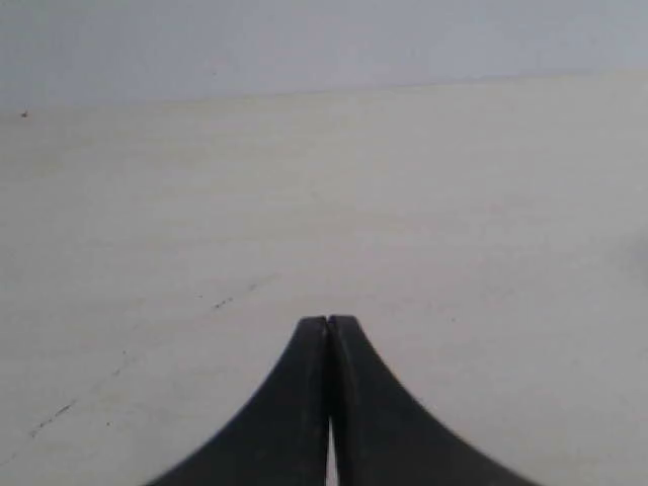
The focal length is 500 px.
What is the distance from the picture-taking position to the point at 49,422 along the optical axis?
0.285 metres

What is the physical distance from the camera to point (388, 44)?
0.626 metres

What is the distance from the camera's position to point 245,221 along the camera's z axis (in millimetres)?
435

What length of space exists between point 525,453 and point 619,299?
0.153m

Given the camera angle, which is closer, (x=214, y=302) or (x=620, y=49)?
(x=214, y=302)

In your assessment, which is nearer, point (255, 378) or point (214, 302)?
point (255, 378)

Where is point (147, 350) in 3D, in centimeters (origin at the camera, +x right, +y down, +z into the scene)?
(-11.3, 8.4, 32.5)

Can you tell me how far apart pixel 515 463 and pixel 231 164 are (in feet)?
1.198

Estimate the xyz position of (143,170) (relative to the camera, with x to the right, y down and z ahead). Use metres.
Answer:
(-0.180, -0.050, 0.504)

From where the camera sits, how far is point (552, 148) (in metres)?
0.535

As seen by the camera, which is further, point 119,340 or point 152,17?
point 152,17

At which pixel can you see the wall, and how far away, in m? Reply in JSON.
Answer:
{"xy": [305, 42], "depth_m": 0.610}

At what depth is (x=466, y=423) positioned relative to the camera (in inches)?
11.13

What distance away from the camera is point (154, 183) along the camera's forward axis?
0.484m

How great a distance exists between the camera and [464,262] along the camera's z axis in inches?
15.37

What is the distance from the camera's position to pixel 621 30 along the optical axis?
0.654m

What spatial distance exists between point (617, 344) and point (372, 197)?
0.731 ft

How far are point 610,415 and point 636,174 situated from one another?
0.294 m
